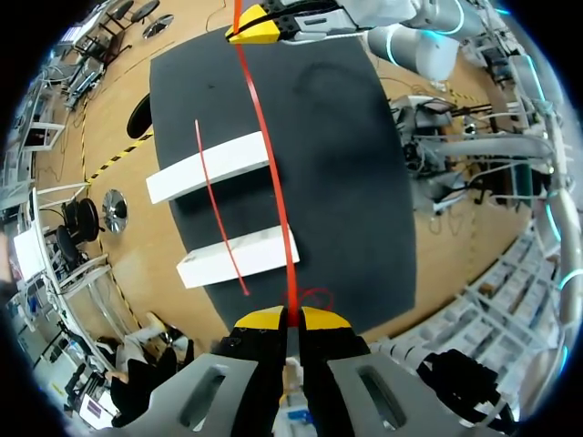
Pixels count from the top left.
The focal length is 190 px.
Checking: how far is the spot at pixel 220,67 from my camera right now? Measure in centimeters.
The depth is 37.9 cm.
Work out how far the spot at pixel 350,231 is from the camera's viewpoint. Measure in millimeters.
525 mm, roughly.
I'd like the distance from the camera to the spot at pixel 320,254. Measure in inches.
I'd estimate 20.8 in.
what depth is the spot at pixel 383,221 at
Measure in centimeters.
Its depth is about 53.2 cm.
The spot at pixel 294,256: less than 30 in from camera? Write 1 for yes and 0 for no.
1
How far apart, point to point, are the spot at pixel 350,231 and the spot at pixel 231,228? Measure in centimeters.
Approximately 32.1 cm.
